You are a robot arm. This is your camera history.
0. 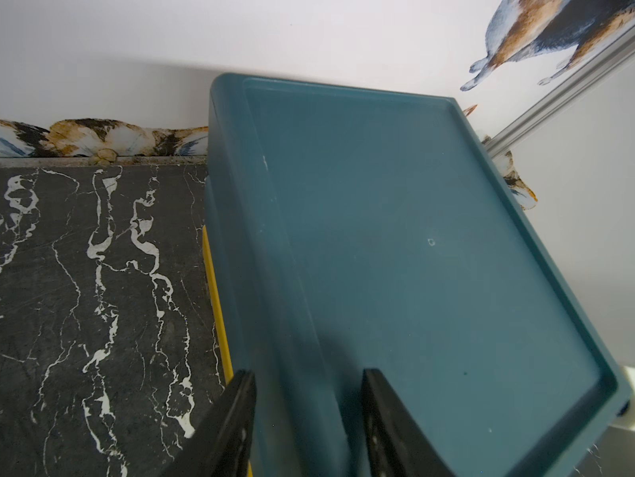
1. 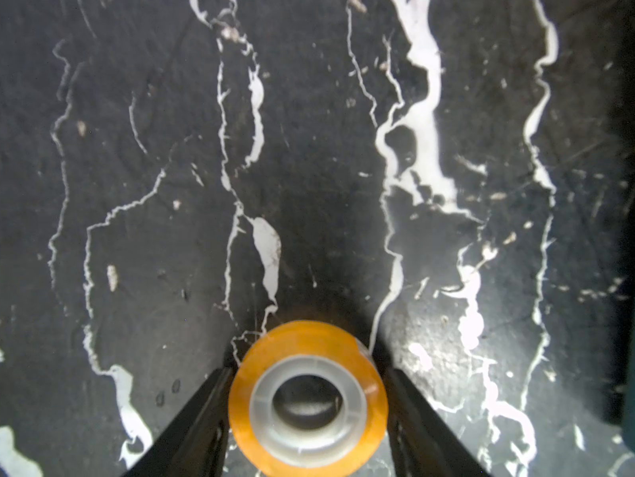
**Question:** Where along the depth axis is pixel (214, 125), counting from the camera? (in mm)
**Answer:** 74

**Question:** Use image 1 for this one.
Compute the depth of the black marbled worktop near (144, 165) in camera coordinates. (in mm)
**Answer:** 76

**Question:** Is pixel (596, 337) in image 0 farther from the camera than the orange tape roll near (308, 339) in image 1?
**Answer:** Yes.

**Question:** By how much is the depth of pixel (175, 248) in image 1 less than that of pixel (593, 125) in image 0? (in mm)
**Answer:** 456

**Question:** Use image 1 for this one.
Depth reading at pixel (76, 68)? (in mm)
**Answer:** 71

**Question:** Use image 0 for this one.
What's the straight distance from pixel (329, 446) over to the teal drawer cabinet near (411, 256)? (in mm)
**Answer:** 84

